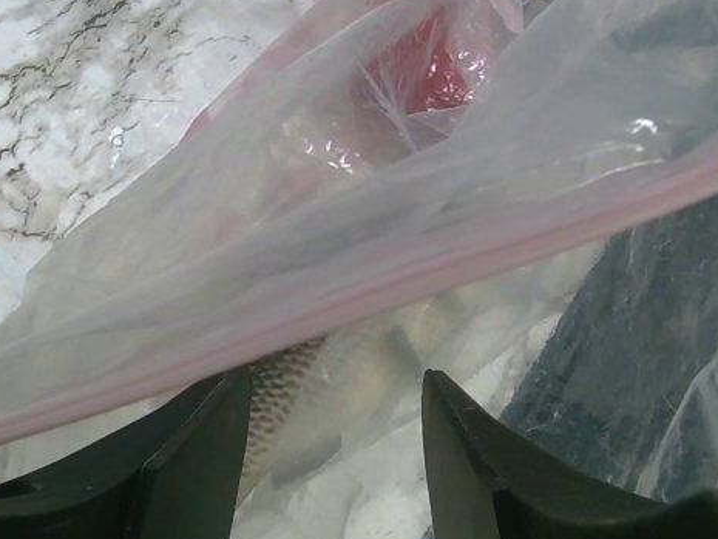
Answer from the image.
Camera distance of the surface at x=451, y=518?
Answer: 9.8 centimeters.
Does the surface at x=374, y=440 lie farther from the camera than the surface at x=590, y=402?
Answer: No.
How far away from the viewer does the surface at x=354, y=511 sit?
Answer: 25.9 centimeters.
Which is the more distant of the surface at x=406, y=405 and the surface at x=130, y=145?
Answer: The surface at x=406, y=405.
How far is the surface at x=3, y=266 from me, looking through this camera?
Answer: 20.7 centimeters.
